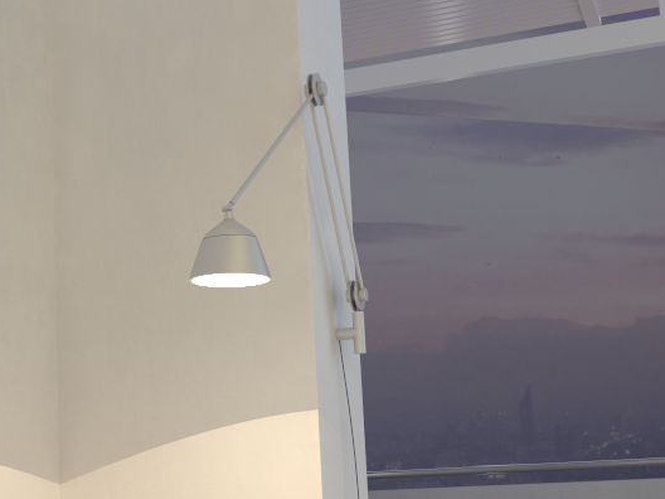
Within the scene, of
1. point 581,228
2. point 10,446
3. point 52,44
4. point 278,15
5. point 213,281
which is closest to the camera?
point 213,281

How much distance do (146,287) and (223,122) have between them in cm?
46

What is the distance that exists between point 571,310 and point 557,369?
58cm

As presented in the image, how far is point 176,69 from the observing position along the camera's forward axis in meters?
2.89

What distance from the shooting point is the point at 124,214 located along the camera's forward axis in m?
2.88

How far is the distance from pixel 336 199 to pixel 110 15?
0.78 m

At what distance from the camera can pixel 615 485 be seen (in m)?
5.90

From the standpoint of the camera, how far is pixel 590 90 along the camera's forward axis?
11.5 metres

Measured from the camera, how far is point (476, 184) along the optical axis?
1029cm

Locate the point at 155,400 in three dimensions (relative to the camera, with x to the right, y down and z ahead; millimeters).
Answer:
(-441, 375, 2764)

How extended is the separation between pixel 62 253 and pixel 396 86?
2.87 meters

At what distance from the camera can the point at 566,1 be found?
6.51m

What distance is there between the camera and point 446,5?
255 inches

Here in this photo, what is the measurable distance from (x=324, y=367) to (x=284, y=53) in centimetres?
78

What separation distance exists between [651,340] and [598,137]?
2016 mm

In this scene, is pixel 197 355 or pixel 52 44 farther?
pixel 52 44

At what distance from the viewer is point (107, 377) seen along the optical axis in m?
2.82

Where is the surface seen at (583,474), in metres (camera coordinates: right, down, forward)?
(2.29, 2.05, 10.11)

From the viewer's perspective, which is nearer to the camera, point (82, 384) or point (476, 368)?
point (82, 384)

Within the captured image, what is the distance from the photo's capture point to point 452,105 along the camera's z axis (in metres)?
10.9

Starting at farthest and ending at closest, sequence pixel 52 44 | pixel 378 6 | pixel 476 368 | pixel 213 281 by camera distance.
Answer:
pixel 476 368, pixel 378 6, pixel 52 44, pixel 213 281

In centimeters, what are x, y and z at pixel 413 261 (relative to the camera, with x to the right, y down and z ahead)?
(72, 11, 991)

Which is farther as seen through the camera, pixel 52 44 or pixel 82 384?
pixel 52 44
